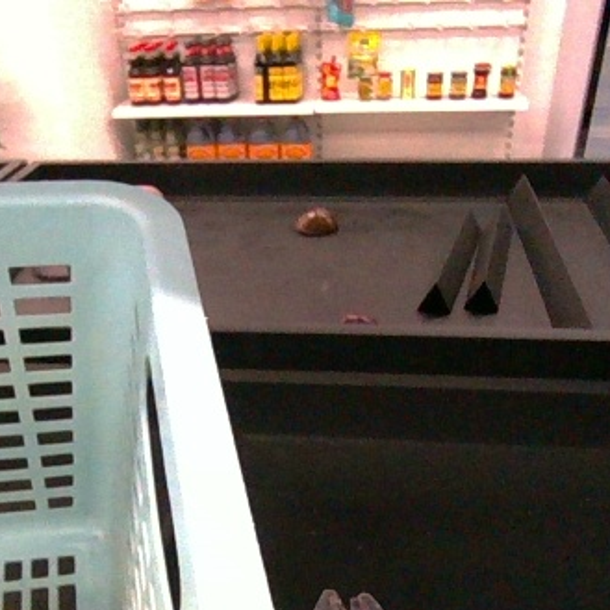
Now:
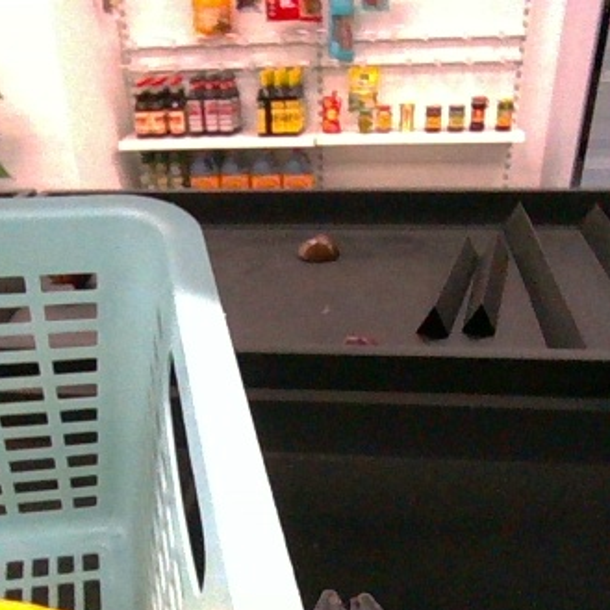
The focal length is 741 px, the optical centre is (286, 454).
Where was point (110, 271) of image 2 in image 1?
[84, 263]
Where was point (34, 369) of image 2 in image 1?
[4, 366]
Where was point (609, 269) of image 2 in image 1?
out of view
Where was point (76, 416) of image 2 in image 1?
[50, 414]
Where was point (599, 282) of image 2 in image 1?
[605, 257]
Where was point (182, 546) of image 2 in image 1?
[157, 565]
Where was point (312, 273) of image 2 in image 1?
[310, 247]
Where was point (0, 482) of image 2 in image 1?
out of view
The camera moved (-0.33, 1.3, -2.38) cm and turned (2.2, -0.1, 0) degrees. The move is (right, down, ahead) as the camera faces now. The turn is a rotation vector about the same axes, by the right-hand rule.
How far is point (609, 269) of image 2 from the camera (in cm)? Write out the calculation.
Match in image 1: out of view, so can't triangulate
Depth by eye ≈ 122.8 cm
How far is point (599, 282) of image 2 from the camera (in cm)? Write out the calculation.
Match in image 1: (605, 257)
Lens distortion: small
Without the rotation = (605, 257) rotated by (-2.2, 0.1, 0) degrees = (604, 287)
Parallax in x = 604 - 599 = 5 px, too small to triangulate
Depth by eye ≈ 119.4 cm
